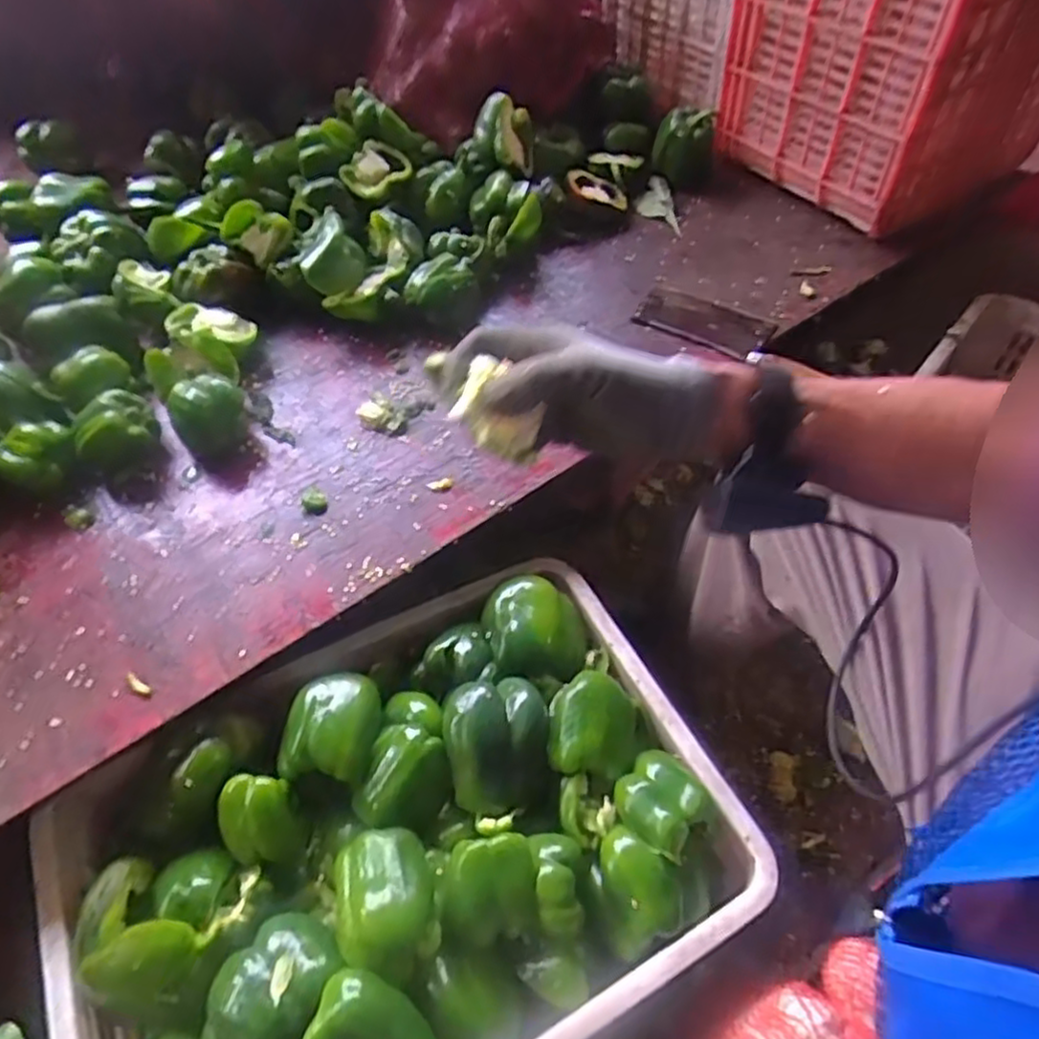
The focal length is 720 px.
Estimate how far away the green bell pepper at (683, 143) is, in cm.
97.7
